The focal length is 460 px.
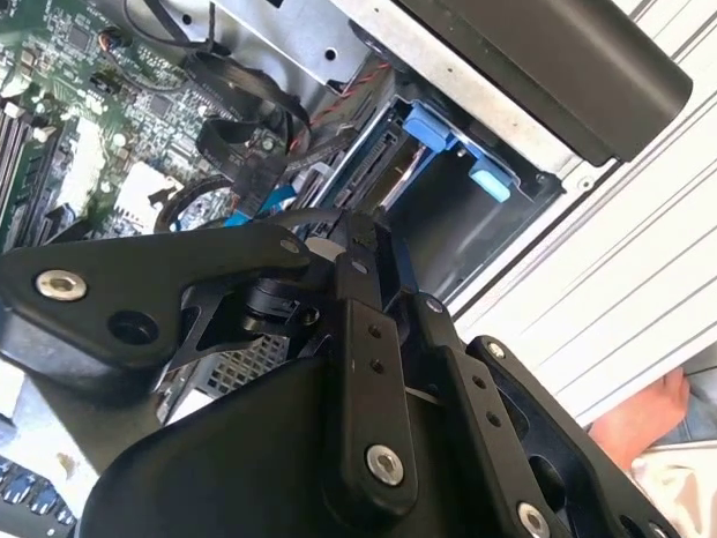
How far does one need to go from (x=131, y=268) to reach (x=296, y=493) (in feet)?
0.151

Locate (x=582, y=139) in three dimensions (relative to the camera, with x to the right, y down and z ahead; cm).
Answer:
(7.2, -4.2, 14.7)

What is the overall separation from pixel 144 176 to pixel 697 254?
0.419 m

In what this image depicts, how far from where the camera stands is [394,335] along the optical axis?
0.310 feet

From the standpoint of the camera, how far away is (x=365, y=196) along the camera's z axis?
18.3 cm

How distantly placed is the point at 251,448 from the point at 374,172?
0.427ft

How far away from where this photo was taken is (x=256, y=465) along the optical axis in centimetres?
6.4

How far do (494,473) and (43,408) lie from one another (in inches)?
2.63

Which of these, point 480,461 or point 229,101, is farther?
point 229,101

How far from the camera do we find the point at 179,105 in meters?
0.295

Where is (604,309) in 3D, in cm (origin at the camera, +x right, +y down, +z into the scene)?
(20.7, 3.5, 38.5)

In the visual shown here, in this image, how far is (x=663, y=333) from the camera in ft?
1.298

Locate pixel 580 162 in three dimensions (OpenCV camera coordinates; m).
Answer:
(0.074, -0.036, 0.152)

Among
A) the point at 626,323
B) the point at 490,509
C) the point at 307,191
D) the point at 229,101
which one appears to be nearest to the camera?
the point at 490,509

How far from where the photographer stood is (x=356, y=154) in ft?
0.582

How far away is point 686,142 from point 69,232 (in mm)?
427

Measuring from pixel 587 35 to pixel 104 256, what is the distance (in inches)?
5.55

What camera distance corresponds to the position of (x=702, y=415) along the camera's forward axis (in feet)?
2.040

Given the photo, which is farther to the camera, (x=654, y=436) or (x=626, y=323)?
(x=654, y=436)

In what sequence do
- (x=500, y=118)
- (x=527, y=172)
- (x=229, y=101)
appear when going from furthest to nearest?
(x=229, y=101), (x=527, y=172), (x=500, y=118)

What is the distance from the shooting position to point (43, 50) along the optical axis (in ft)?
0.929

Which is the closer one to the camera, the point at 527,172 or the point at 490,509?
the point at 490,509

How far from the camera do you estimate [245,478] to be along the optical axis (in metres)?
0.061
